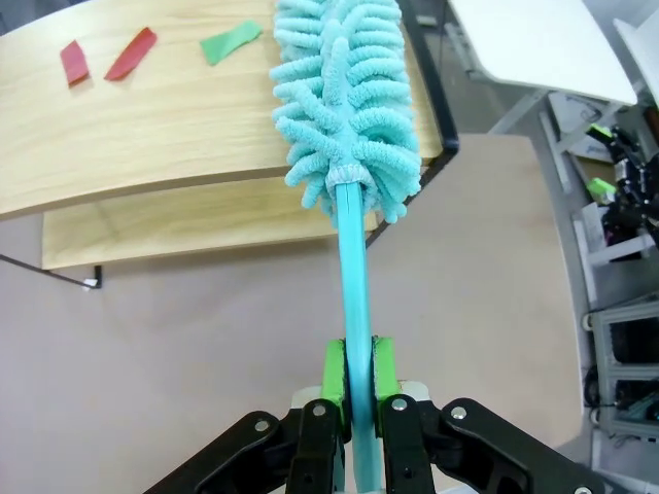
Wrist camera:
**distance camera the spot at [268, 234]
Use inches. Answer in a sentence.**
The spot at [268, 234] appears at a camera distance of 15.2 inches.

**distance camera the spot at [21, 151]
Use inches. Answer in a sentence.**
The spot at [21, 151] appears at a camera distance of 7.5 inches.

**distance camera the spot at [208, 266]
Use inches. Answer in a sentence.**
The spot at [208, 266] appears at a camera distance of 20.8 inches.

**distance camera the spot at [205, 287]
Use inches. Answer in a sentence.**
The spot at [205, 287] appears at a camera distance of 20.5 inches.

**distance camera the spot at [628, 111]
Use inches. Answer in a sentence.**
The spot at [628, 111] appears at a camera distance of 85.9 inches.

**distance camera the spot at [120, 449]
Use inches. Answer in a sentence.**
The spot at [120, 449] appears at a camera distance of 17.7 inches.

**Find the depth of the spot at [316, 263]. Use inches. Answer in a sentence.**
The spot at [316, 263] has a depth from the camera of 21.7 inches.

